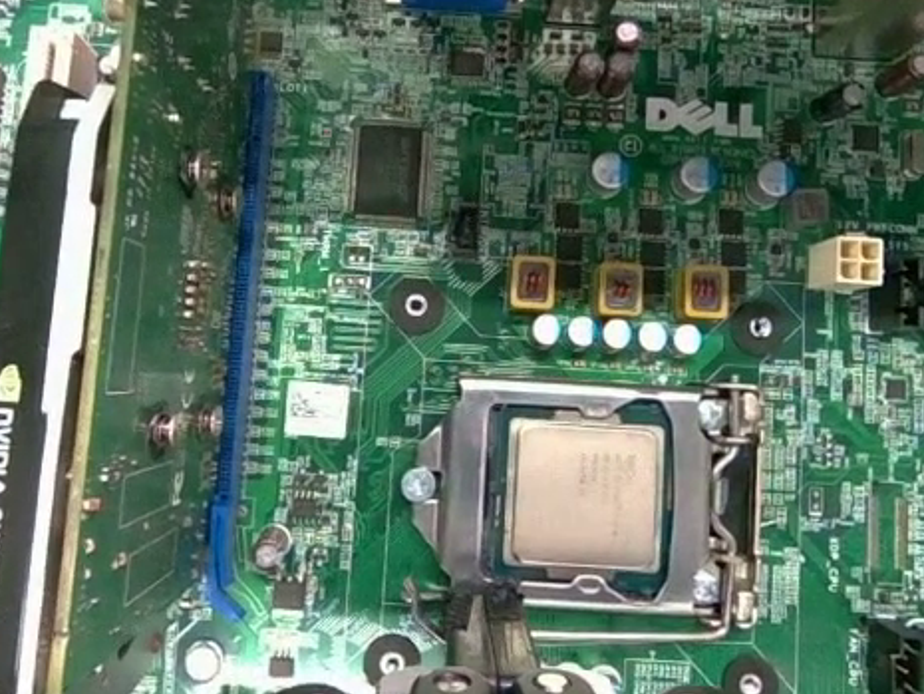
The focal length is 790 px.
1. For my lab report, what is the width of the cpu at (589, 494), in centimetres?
3.2 centimetres
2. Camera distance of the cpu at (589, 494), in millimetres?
161 millimetres
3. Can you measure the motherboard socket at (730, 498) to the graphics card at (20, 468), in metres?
0.134 metres
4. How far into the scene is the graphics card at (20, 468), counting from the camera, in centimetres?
9.7 centimetres
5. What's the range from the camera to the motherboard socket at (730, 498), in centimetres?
16.5 centimetres
